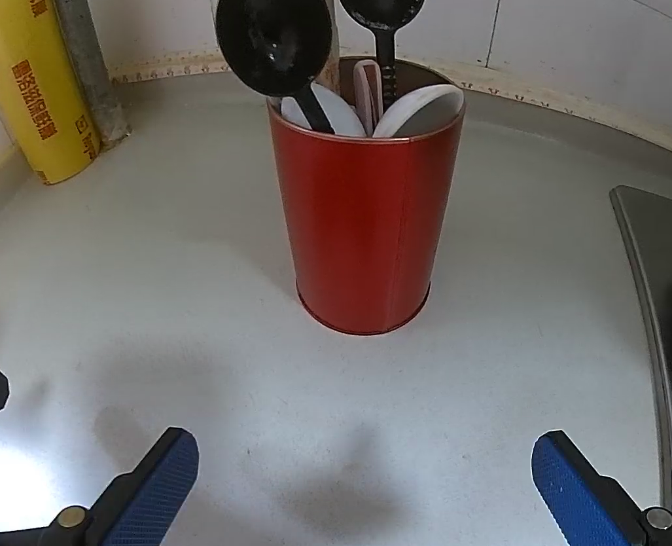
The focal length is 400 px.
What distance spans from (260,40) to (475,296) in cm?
23.0

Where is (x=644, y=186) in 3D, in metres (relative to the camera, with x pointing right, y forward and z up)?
(0.349, 0.359, 0.109)

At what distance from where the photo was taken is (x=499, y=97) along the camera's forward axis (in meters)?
0.441

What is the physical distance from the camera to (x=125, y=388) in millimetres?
257

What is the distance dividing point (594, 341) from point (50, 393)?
42.7 centimetres

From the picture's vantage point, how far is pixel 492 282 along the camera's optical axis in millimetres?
293

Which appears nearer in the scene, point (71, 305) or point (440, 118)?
point (440, 118)

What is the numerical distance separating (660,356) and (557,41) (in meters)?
0.405

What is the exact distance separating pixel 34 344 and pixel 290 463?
0.824 ft

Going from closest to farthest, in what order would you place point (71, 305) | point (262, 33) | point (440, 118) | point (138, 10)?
point (262, 33) < point (440, 118) < point (71, 305) < point (138, 10)

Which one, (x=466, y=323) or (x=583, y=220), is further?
(x=583, y=220)

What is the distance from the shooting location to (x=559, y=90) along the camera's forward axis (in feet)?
1.479

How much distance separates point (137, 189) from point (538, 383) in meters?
0.402

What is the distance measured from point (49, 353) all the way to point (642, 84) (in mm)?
750

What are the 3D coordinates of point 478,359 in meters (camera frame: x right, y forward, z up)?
(0.096, 0.258, -0.057)

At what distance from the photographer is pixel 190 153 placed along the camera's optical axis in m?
0.403

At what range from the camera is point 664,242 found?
29.8 centimetres

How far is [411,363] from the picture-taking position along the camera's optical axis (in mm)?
259

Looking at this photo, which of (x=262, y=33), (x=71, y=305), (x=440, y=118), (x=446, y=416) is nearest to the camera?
(x=262, y=33)

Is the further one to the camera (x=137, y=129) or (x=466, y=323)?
(x=137, y=129)

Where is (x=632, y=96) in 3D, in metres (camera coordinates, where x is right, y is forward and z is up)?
(0.408, 0.418, 0.262)

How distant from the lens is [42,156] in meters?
0.364

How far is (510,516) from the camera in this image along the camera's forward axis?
19.5 cm
